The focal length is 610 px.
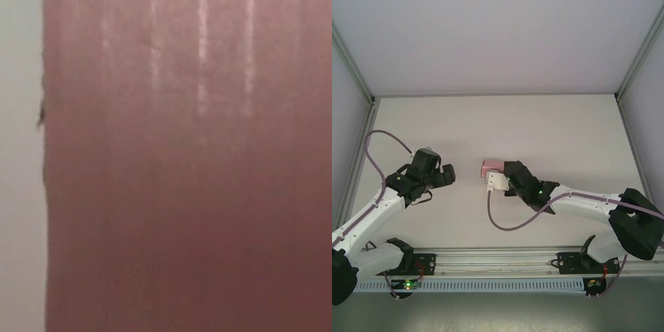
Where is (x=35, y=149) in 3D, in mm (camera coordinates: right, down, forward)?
(-36, -4, 183)

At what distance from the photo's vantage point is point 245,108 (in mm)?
51

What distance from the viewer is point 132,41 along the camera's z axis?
0.174ft

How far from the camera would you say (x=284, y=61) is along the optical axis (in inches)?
2.01

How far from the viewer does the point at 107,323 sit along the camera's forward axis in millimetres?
52

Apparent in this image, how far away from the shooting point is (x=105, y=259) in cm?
5.3

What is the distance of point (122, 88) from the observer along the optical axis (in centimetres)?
5.3

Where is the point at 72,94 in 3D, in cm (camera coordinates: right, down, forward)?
(-0.7, -0.6, 5.4)

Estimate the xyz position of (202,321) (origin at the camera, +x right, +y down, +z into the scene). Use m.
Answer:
(0.003, 0.013, 0.051)

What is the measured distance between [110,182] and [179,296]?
0.037 feet

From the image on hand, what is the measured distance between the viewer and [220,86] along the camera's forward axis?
5.2cm

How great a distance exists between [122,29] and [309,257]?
0.080 ft

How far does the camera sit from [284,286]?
5.0 cm

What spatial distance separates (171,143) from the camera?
0.171 feet
